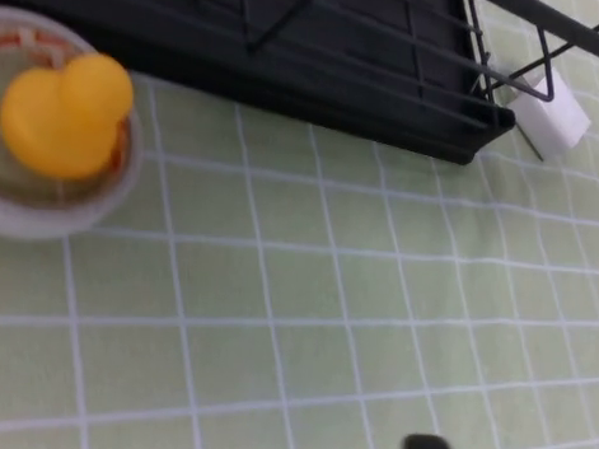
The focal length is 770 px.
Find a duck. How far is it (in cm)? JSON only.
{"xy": [62, 116], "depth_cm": 32.5}
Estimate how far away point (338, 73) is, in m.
0.450
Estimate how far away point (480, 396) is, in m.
0.461
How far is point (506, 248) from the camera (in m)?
0.537
